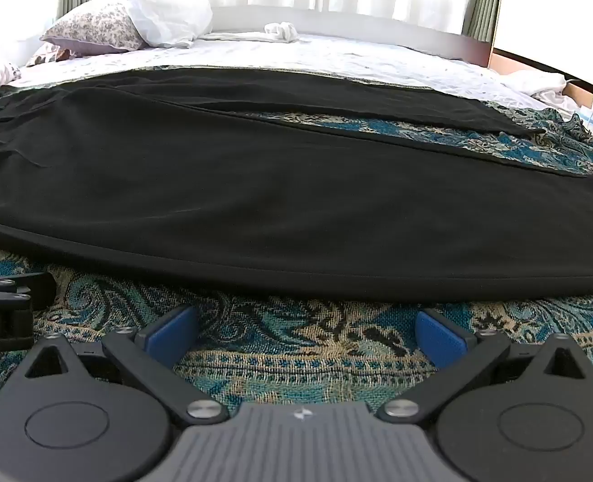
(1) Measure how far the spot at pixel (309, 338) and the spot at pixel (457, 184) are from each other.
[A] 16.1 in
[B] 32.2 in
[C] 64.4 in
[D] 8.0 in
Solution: D
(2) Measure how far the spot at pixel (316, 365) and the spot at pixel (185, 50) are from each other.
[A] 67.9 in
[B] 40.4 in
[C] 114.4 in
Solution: B
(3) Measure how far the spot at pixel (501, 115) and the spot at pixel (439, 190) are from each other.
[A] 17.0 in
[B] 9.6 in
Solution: A
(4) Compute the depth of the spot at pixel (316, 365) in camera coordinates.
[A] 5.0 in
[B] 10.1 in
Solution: A
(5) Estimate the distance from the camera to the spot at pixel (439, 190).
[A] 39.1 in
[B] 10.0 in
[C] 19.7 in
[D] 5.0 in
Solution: B
